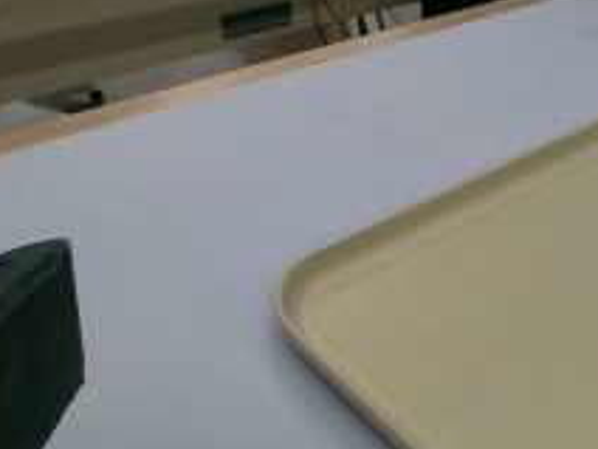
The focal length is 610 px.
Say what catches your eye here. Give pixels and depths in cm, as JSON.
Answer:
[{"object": "tan tray", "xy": [373, 340], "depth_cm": 22.5}]

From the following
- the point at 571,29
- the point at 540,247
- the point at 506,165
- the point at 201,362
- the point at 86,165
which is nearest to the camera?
the point at 201,362

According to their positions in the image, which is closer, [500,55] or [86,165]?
[86,165]

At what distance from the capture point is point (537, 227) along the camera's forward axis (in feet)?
0.915

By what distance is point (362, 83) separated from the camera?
0.458 m

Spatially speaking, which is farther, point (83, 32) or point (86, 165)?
point (83, 32)

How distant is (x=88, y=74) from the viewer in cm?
137.3

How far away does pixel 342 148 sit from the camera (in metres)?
0.367

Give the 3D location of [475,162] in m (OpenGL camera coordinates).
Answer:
(0.097, 0.034, -0.339)

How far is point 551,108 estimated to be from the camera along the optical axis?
0.394 metres

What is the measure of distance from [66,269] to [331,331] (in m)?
0.153

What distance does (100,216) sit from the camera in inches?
12.45

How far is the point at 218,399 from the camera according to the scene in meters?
0.207

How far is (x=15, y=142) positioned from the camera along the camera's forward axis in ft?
1.495

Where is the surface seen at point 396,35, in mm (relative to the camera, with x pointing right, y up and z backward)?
(98, 191, -621)

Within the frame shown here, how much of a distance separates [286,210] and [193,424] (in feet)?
0.445

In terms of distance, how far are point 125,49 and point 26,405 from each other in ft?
4.686

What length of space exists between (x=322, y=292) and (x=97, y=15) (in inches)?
49.72
